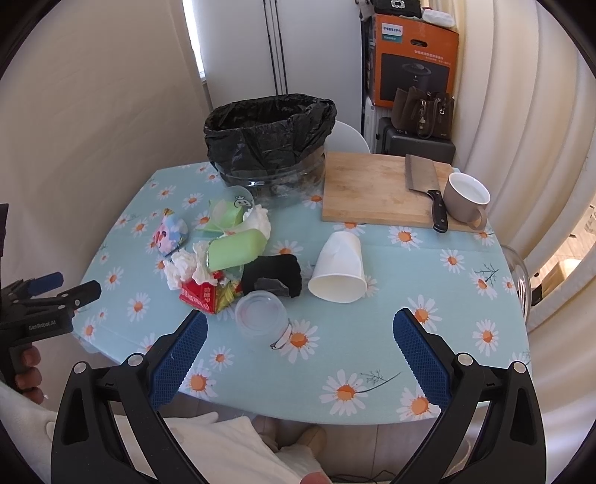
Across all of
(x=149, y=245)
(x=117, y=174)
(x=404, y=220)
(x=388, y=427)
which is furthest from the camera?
(x=388, y=427)

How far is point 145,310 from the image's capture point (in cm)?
34.0

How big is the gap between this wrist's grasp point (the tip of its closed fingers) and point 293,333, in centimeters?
19.4

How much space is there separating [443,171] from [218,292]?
59.3 centimetres

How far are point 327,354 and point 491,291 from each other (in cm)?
31.4

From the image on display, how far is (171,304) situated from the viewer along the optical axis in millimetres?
346

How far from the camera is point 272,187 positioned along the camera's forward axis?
1.334 ft

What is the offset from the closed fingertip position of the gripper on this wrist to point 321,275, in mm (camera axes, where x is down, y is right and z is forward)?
(-1, 30, 166)

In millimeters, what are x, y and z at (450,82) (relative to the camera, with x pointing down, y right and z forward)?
(-843, 781, 732)

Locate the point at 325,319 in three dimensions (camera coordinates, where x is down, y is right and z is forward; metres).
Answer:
(0.102, 0.040, 0.313)

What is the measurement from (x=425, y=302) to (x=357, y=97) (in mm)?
1340

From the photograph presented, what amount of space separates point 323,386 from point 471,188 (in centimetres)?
45.4

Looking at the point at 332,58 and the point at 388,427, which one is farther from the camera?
the point at 332,58

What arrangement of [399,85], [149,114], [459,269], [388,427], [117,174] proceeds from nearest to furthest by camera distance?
[459,269] → [117,174] → [149,114] → [388,427] → [399,85]

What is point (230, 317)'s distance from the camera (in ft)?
1.074

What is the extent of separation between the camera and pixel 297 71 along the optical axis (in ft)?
3.535

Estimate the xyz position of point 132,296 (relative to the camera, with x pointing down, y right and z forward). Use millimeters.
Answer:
(97, -326, 360)

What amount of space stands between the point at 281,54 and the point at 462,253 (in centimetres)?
137.5

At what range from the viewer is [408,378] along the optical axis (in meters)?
0.243

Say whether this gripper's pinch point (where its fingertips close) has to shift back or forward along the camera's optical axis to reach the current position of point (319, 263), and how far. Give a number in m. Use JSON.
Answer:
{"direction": "forward", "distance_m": 0.195}

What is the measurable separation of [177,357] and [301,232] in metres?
0.355

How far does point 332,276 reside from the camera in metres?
0.299

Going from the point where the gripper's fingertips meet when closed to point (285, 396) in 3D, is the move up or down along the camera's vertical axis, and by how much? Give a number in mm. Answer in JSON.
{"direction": "down", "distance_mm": 154}

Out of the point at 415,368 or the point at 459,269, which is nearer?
the point at 415,368

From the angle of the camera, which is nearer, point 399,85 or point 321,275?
point 321,275

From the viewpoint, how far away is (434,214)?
14.81 inches

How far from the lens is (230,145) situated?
0.333 metres
